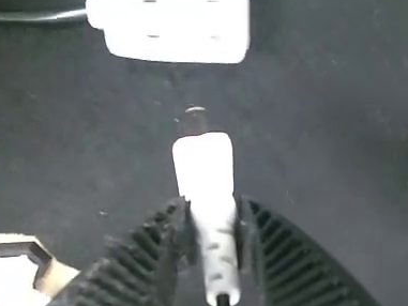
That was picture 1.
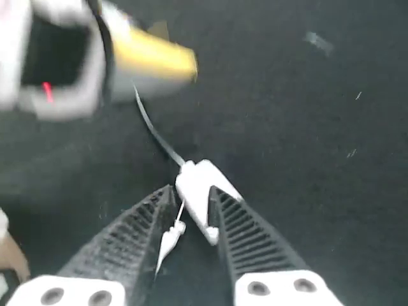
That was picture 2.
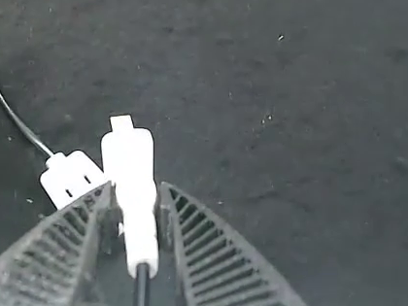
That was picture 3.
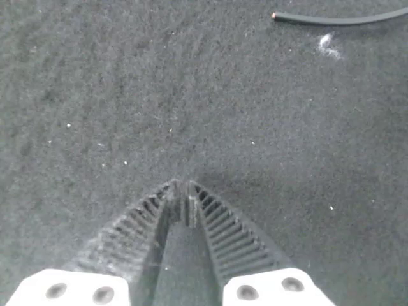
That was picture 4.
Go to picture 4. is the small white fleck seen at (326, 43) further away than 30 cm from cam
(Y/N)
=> N
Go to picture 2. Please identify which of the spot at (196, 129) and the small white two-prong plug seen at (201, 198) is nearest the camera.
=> the small white two-prong plug seen at (201, 198)
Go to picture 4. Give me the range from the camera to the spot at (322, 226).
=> approximately 13.5 cm
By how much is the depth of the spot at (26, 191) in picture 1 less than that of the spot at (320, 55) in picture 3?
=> 6.1 cm
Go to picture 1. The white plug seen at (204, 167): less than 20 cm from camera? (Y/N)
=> Y
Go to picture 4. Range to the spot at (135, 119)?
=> approximately 14.0 cm
